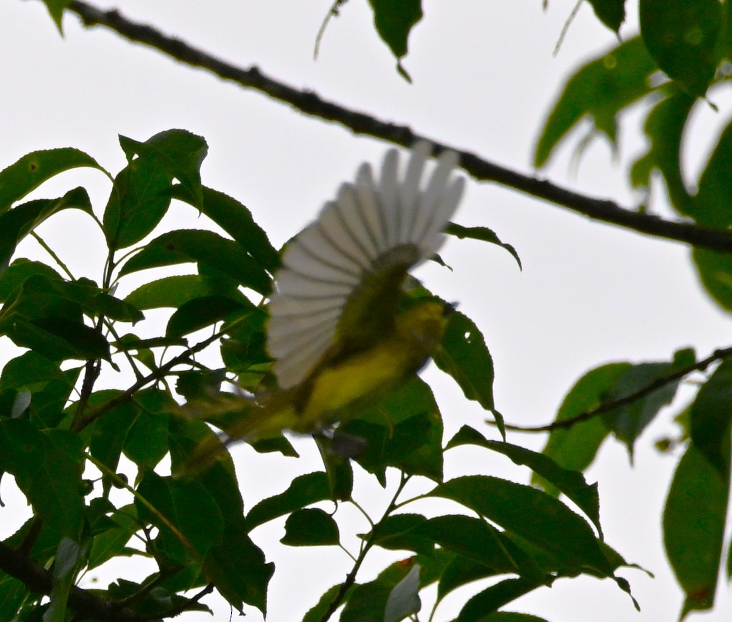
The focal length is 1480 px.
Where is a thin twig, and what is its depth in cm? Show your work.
Pixel: (147, 379)
Edge pixels: (72, 429), (241, 319)
Apparent size = sqrt((241 - 72)^2 + (429 - 319)^2) = 202 px
True size ≈ 6.5 cm
Distance from the camera = focal length * true size / apparent size = 1480 * 6.5 / 202 = 47.6 cm
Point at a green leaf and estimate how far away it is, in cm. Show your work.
Pixel: (529, 518)
Edge pixels: (450, 480), (611, 567)
Apparent size = sqrt((611 - 450)^2 + (567 - 480)^2) = 183 px
True size ≈ 5.7 cm
Distance from the camera = focal length * true size / apparent size = 1480 * 5.7 / 183 = 46.1 cm
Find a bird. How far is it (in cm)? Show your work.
Pixel: (354, 300)
Edge pixels: (202, 458), (443, 151)
Apparent size = sqrt((443 - 202)^2 + (458 - 151)^2) = 390 px
True size ≈ 11.5 cm
Distance from the camera = focal length * true size / apparent size = 1480 * 11.5 / 390 = 43.6 cm
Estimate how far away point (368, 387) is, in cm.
43.9
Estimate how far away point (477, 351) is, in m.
0.460
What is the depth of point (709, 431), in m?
0.475
